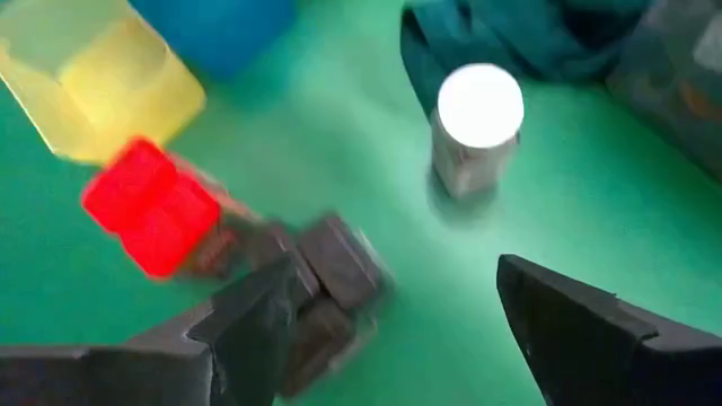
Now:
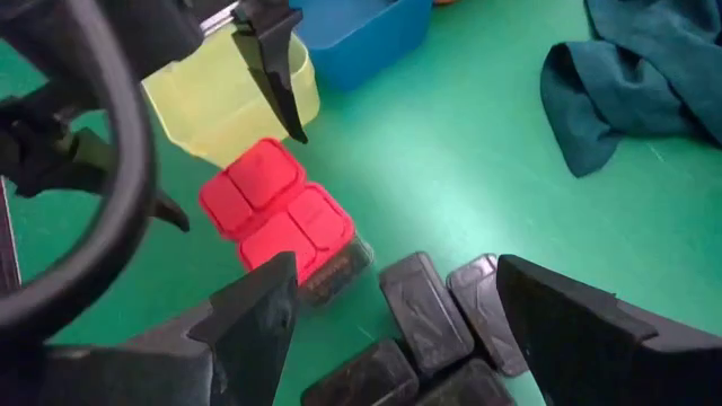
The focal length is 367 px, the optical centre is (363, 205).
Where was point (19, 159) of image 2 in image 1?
moved
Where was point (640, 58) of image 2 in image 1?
[470, 10]
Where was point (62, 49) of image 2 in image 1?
moved
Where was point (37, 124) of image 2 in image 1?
moved
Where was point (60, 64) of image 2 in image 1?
moved
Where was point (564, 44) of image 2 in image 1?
[410, 5]
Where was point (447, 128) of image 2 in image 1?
[322, 99]
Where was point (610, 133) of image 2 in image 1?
hidden
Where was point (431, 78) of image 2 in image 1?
[305, 53]
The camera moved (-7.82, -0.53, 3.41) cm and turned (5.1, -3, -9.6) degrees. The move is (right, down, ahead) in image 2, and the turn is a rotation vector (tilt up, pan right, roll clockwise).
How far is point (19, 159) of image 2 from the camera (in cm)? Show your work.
In image 1: it moved, so can't triangulate
Depth ~ 14.9 cm
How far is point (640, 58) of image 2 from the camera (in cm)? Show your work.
In image 1: (470, 10)
Lens distortion: small
Corrected for the turn = (470, 10) rotated by (-5.1, 3, 9.6) degrees = (514, 68)
Shift in x = 514 - 640 = -126 px
Pixels from centre = 514 - 363 = 151 px
Depth = (focal length * move right - pixels from centre * move ahead) / shift = (367 * (-7.82) - 151 * 3.41) / (-126) = (-2869.94 - 514.91) / (-126) = -3384.85 / (-126) = 26.9 cm
